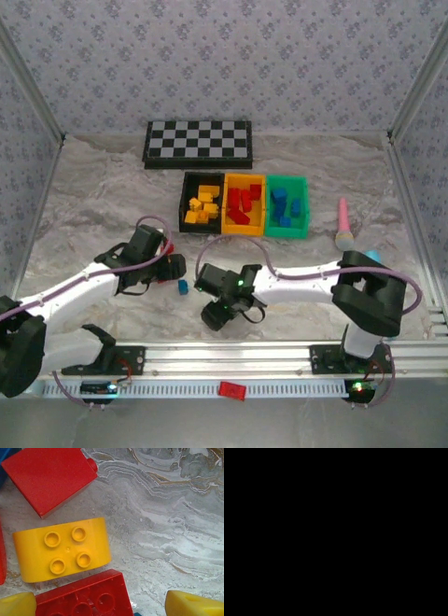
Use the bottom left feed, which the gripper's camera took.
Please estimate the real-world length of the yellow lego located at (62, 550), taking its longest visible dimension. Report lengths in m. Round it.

That's around 0.06 m.

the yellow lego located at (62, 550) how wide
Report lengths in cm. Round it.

Approximately 3 cm.

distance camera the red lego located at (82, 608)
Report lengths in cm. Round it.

I'd estimate 11 cm.

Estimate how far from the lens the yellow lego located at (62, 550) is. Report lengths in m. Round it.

Depth: 0.10 m.

